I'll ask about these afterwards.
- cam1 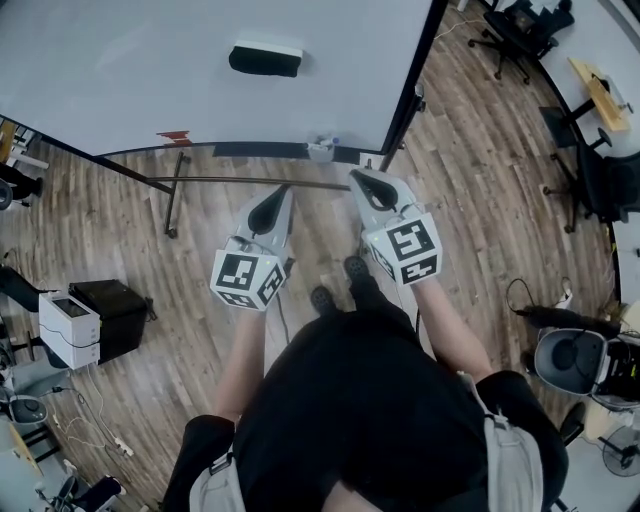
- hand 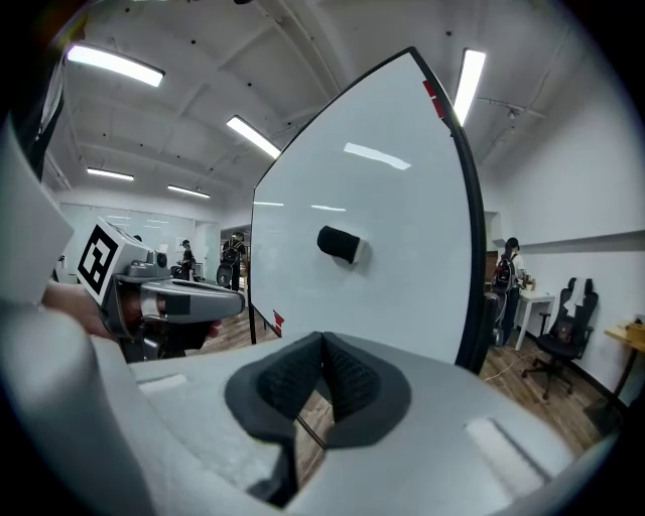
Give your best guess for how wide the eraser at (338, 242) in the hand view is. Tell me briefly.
The eraser at (338, 242) in the hand view: about 5.8 centimetres.
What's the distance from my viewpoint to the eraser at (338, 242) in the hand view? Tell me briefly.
That's 31.4 centimetres.
